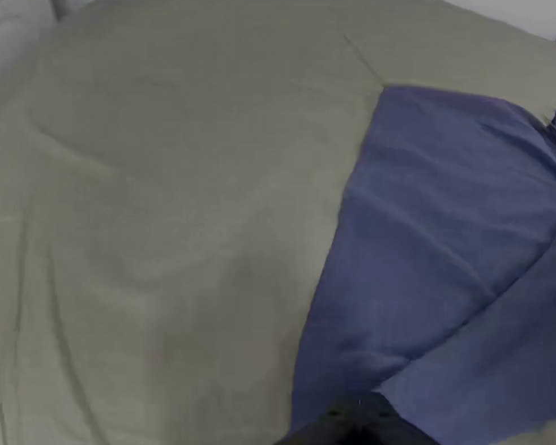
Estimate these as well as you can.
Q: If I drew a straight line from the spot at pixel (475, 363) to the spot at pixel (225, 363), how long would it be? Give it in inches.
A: 6.1 inches
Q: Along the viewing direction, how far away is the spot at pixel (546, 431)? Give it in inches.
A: 5.0 inches
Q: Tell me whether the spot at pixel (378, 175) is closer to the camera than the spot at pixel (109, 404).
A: no
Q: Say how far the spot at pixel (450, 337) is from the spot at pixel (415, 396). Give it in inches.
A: 1.9 inches
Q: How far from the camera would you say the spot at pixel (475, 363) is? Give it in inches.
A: 6.3 inches
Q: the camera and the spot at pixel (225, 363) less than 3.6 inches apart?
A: no
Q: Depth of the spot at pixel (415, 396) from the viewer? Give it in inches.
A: 5.9 inches
